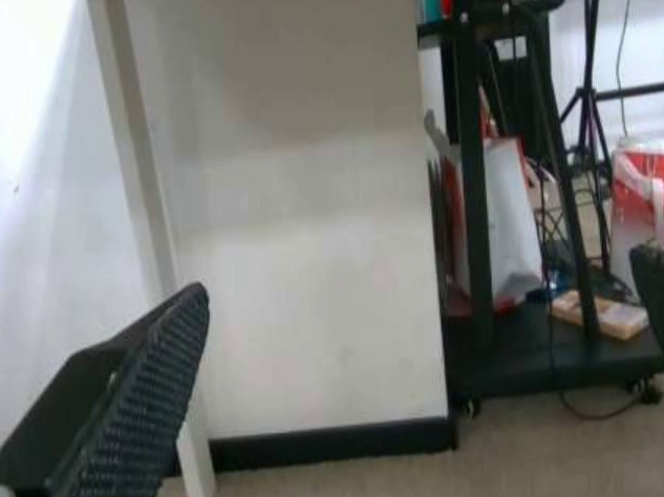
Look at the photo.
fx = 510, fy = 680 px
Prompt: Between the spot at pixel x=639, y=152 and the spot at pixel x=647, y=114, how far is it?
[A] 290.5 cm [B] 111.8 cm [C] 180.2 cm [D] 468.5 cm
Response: [C]

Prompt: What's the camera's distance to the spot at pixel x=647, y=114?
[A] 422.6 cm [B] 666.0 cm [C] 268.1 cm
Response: [C]

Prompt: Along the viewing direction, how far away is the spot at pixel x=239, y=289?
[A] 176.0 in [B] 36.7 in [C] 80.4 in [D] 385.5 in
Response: [B]

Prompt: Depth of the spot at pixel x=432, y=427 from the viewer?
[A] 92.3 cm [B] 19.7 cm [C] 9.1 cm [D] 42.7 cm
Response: [A]

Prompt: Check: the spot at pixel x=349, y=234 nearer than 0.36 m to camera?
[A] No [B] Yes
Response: [A]

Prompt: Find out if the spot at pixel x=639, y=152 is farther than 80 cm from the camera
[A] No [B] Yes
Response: [B]

